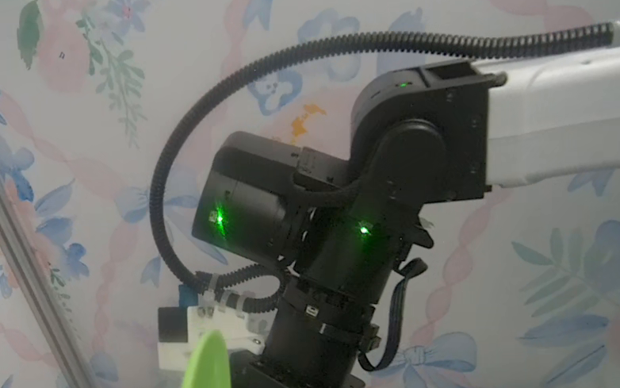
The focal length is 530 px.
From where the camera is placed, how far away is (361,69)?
25.36 inches

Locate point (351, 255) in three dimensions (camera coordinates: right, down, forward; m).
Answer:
(0.021, 0.035, 0.333)

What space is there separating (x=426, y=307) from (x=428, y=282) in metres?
0.035

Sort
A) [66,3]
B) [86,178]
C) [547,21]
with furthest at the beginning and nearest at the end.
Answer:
[86,178] > [66,3] > [547,21]

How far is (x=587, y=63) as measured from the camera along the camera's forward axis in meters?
0.309

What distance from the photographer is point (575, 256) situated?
0.697 metres

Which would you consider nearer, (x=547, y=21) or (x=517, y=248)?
(x=547, y=21)

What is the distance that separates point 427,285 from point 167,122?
38.8 cm

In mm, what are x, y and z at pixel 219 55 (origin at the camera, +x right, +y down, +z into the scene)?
(-115, -155, 662)

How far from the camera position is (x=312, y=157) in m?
0.349

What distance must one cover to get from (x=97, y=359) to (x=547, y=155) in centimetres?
81.2

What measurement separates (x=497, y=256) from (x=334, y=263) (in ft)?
1.386

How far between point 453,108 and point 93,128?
566 millimetres

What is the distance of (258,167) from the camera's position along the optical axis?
0.327 metres

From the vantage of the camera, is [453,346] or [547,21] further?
[453,346]

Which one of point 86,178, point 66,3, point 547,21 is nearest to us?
point 547,21

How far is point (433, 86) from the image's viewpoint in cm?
30.7

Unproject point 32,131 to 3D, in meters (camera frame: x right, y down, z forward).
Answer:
(-0.418, -0.092, 0.746)

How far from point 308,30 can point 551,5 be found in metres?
0.224

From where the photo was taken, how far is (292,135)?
68.3cm

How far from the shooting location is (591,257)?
695 millimetres

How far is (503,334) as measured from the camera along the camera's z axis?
745mm

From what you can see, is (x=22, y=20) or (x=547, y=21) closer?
(x=547, y=21)
